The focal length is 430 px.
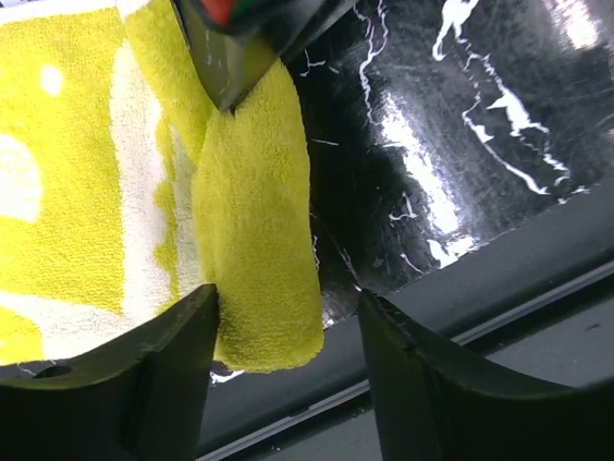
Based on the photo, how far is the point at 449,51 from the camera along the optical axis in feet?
0.49

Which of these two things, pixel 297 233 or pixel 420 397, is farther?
pixel 297 233

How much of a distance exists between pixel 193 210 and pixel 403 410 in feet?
0.31

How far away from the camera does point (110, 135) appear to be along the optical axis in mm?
154

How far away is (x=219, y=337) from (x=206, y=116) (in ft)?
0.24

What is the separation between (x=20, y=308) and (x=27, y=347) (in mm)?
18

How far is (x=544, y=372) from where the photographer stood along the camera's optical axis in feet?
0.58

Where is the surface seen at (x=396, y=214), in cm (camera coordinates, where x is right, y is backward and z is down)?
(3.5, -16.5, -0.6)

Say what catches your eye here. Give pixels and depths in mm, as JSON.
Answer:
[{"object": "yellow towel", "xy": [48, 232], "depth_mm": 166}]

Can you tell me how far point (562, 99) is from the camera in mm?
151

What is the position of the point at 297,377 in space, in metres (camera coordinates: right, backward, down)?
(-0.004, -0.190, 0.067)

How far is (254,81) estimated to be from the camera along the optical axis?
110 millimetres

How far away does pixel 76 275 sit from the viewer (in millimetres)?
169

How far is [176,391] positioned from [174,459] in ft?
0.05

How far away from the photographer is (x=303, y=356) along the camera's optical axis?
143 mm

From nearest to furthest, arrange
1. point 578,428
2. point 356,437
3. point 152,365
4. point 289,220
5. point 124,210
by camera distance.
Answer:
point 578,428
point 152,365
point 289,220
point 124,210
point 356,437

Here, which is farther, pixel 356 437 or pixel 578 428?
pixel 356 437

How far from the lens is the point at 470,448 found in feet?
0.20
